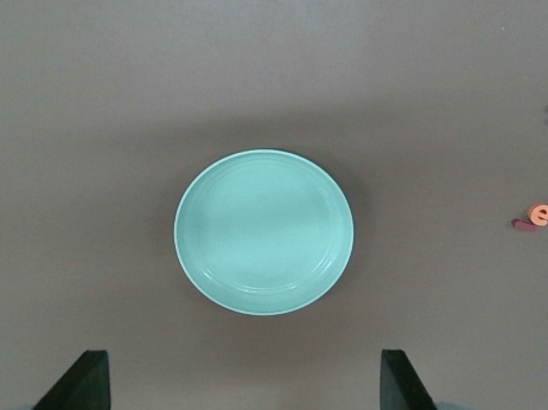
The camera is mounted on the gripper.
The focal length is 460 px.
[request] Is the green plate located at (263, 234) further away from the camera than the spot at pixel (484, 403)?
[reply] no
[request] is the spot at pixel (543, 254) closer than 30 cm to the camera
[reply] no
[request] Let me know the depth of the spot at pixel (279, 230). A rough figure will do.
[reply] roughly 53 cm
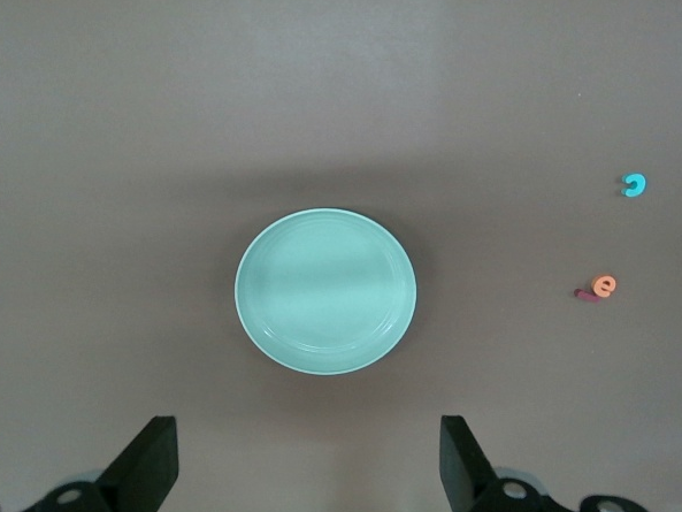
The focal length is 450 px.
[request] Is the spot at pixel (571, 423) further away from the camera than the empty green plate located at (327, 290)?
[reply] yes
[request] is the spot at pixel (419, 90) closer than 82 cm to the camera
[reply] yes
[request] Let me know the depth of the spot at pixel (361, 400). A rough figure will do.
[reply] roughly 56 cm
